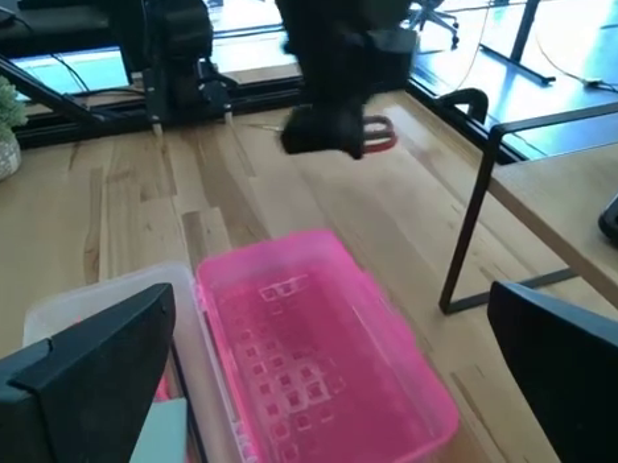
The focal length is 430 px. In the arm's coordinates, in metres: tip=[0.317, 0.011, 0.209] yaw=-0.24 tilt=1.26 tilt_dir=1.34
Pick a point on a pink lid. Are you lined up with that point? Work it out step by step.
Pink lid: pixel (340, 397)
Spot straight below the gripper: below the picture
Offset right in the picture: about 0.016 m
Offset up in the picture: about 0.095 m
Picture right, in the arm's axes = (cos(yaw), sin(yaw)) = (cos(-0.24), sin(-0.24)) = (0.971, -0.238)
Picture up, in the arm's axes = (-sin(yaw), cos(yaw)) = (0.238, 0.971)
Move = offset right * picture right + offset up * picture up = 0.016 * (0.971, -0.238) + 0.095 * (0.238, 0.971) = (0.038, 0.088) m
Goal = tip + move = (0.317, 0.011) + (0.038, 0.088) = (0.355, 0.099) m
Length of the move = sqrt(0.038^2 + 0.088^2) = 0.096 m
Lined up (within 0.02 m)? 0.096 >= 0.02, so no
